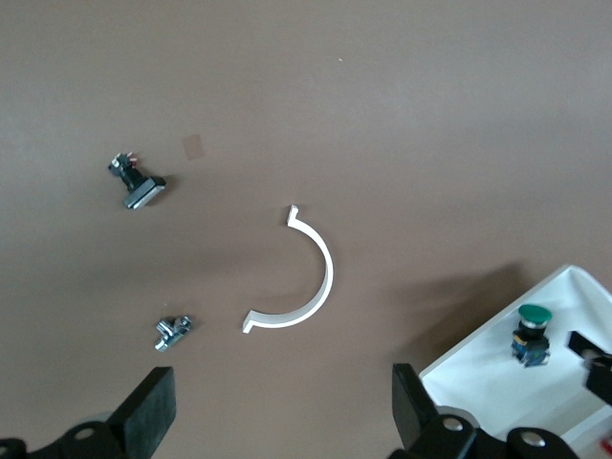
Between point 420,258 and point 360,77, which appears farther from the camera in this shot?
point 420,258

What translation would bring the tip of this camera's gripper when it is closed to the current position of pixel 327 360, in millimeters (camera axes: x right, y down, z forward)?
(39, 135, 410)

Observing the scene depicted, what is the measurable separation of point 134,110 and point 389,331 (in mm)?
471

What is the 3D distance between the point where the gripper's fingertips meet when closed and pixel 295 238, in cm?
35.8

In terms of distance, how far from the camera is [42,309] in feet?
1.662

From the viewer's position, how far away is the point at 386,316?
565 millimetres

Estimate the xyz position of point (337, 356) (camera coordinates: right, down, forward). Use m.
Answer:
(0.044, 0.190, 0.574)

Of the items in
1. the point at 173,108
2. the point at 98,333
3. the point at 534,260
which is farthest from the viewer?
the point at 534,260

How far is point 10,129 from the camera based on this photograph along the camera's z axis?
44.6 cm

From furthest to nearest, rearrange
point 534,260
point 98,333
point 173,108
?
point 534,260
point 98,333
point 173,108

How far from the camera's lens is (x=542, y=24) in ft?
1.569

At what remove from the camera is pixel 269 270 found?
52.6cm

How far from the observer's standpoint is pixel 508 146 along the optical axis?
1.691 ft

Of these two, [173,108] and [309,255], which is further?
[309,255]

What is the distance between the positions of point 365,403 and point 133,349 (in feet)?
1.217

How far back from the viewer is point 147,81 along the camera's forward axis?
44.8cm

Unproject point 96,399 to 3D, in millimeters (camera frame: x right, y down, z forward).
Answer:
(-319, 248, 551)

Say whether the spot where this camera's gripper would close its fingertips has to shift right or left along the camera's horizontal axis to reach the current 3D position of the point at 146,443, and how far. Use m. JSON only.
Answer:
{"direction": "left", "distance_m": 0.045}

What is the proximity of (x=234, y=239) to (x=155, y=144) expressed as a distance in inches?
6.21

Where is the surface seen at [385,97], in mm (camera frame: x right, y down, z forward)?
(100, -178, 481)

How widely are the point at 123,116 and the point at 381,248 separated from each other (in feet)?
1.249

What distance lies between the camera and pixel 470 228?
21.30 inches

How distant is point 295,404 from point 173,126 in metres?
0.451

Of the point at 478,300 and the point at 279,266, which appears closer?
the point at 279,266

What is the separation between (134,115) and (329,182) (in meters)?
0.260

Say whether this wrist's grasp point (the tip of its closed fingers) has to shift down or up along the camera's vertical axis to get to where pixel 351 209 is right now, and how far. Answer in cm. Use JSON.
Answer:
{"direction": "up", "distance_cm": 9.5}

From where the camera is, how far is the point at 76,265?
1.628ft
